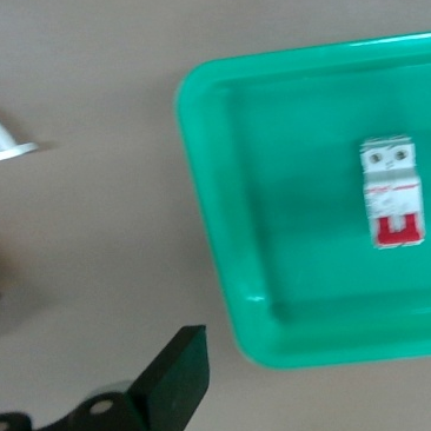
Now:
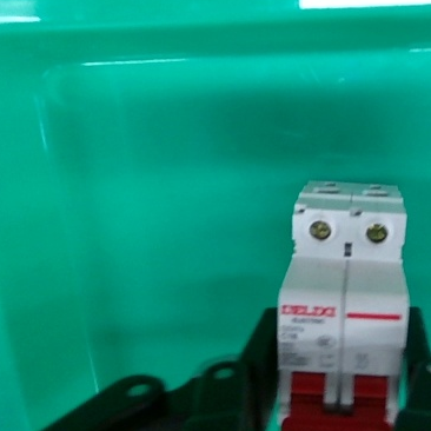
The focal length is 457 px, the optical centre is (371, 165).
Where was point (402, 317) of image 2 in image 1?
[418, 185]
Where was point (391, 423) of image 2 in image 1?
[421, 230]
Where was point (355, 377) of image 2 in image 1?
[404, 213]
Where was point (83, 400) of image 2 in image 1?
[263, 255]
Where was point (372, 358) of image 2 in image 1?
[408, 205]
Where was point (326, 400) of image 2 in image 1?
[392, 227]
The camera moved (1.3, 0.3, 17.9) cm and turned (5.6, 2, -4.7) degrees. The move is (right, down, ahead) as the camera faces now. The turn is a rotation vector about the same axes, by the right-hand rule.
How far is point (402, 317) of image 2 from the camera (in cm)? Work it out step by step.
In image 1: (418, 185)
Lens distortion: small
Without the rotation = (418, 185) rotated by (-5.6, -2, 4.7) degrees = (399, 233)
Disparity in y = 233 - 317 = -84 px
Pixels from centre = 233 - 165 = 68 px
Depth = (focal length * move down - pixels from centre * move ahead) / disparity = (457 * 0.3 - 68 * 17.9) / (-84) = (137.1 - 1217.2) / (-84) = -1080.1 / (-84) = 12.9 cm
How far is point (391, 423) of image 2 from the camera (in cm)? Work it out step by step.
In image 1: (421, 230)
Lens distortion: small
Without the rotation = (421, 230) rotated by (-5.6, -2, 4.7) degrees = (398, 279)
Disparity in y = 279 - 423 = -144 px
Pixels from centre = 279 - 165 = 114 px
Depth = (focal length * move down - pixels from centre * move ahead) / disparity = (457 * 0.3 - 114 * 17.9) / (-144) = (137.1 - 2040.6) / (-144) = -1903.5 / (-144) = 13.2 cm
